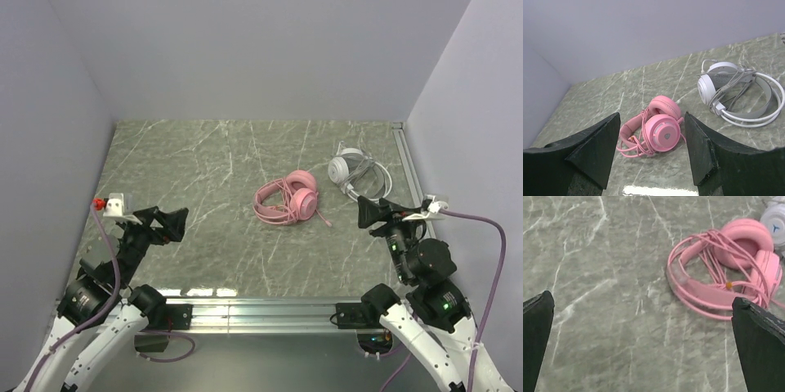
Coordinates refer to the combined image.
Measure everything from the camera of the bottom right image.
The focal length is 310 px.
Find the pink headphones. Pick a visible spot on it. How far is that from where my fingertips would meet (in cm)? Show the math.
Where the fingertips would meet: at (642, 302), depth ≈ 14.9 cm
Pink headphones: at (723, 271), depth ≈ 59.9 cm
Ahead = object depth − fingertip depth = 59.9 − 14.9 = 45.0 cm
Right of the fingertips ≈ 13.9 cm
Down from the fingertips ≈ -0.5 cm
Straight-line distance = √(ahead² + right² + down²) = √(45.0² + 13.9² + (-0.5)²) = 47.1 cm
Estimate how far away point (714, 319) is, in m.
0.53
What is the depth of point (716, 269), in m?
0.59
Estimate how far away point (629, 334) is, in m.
0.45
